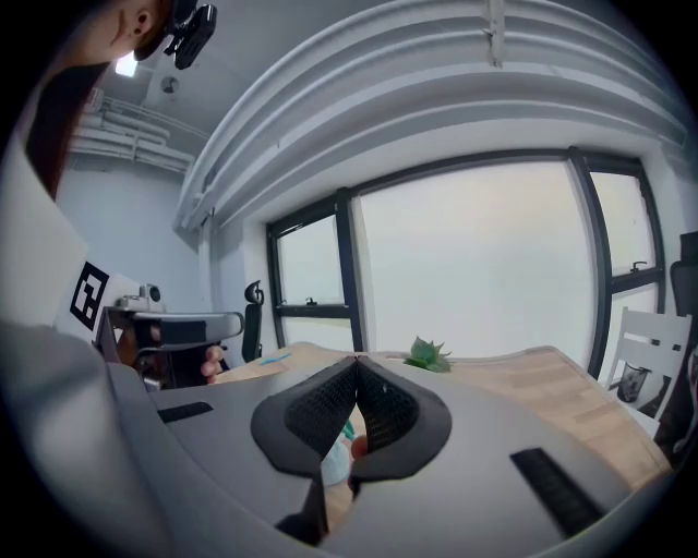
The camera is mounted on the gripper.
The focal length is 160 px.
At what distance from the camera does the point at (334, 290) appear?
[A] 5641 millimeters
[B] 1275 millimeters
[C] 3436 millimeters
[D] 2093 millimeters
B
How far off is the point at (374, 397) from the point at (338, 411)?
25 millimeters
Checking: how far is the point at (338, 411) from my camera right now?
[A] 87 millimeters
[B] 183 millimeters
A
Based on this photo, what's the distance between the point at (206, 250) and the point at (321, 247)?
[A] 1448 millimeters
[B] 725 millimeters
A
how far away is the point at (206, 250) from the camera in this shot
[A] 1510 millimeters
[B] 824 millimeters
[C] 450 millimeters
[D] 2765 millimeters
A
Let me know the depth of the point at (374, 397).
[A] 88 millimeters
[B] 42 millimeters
A
